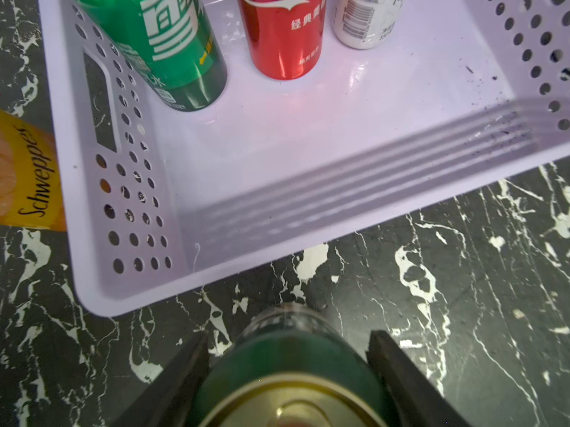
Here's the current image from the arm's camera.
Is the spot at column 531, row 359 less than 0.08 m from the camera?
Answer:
Nope
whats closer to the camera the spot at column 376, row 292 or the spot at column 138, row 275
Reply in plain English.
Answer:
Looks like the spot at column 138, row 275.
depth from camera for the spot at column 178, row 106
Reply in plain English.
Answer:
The depth is 0.202 m.
